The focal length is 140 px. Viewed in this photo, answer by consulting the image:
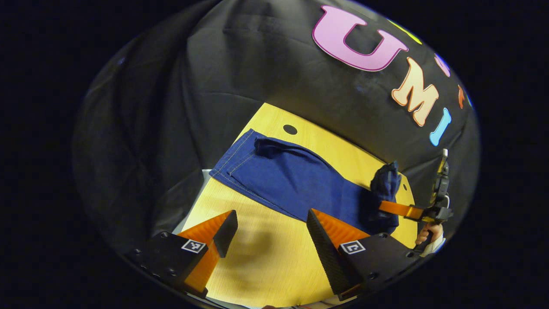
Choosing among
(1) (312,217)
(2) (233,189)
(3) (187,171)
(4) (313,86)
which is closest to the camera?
(1) (312,217)

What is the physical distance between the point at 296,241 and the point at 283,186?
0.476ft

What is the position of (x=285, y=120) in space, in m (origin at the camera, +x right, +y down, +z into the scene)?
(0.041, -0.148, 0.515)

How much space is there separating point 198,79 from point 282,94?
345mm

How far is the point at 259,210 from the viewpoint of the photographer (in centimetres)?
25.7

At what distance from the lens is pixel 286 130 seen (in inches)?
18.80

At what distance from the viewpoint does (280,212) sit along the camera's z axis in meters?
0.265

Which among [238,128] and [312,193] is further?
[238,128]

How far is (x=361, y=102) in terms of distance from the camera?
410 mm

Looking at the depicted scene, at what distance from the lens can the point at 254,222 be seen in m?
0.236

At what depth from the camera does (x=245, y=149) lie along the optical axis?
0.347 metres

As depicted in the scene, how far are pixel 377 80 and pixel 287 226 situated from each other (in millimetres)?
574

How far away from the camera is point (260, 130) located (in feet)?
1.422

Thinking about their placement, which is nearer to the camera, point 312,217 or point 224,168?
point 312,217

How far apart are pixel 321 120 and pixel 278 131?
8.62 inches

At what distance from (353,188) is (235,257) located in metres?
0.393

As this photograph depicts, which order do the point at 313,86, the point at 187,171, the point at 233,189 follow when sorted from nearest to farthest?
the point at 233,189
the point at 313,86
the point at 187,171

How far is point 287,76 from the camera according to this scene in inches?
16.61

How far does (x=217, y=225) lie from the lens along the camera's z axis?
99 millimetres

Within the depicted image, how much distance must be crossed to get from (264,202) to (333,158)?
31.4 centimetres

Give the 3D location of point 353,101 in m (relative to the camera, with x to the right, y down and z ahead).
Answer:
(0.294, -0.228, 0.419)

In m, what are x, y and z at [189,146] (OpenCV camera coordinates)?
(-0.427, -0.045, 0.600)
